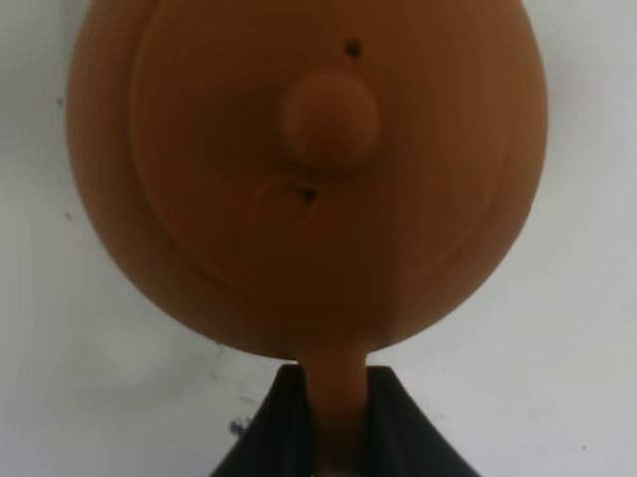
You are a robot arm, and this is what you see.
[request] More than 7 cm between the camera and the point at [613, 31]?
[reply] yep
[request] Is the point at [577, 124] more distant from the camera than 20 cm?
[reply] nope
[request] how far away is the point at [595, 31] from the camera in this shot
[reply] approx. 15.6 cm
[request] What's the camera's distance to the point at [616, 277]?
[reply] approx. 16.6 cm
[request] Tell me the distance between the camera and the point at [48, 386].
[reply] approx. 16.4 cm
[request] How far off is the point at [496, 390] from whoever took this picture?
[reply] approx. 16.9 cm
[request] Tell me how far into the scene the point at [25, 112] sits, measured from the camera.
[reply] approx. 15.3 cm
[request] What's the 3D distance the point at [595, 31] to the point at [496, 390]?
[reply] approx. 9.8 cm
